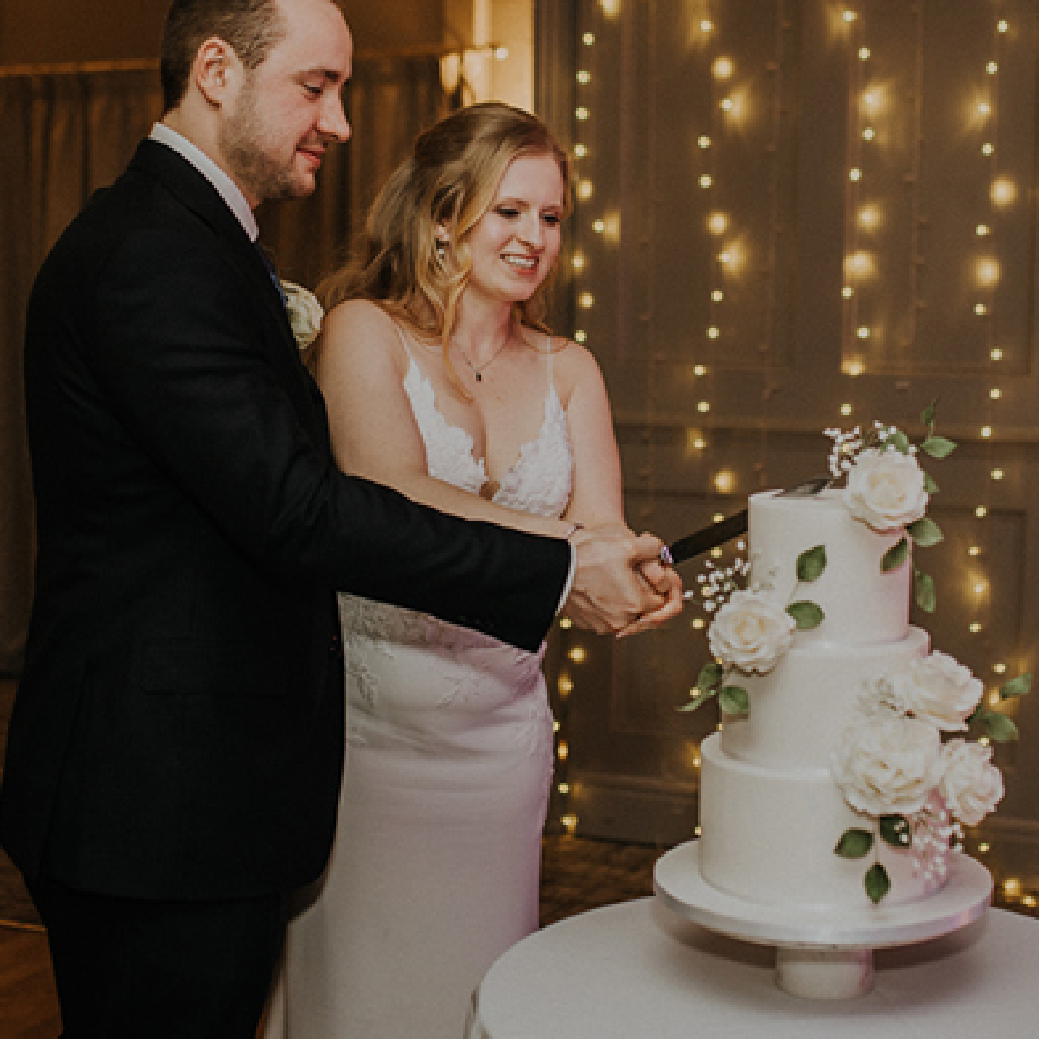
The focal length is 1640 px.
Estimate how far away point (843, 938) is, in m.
1.68
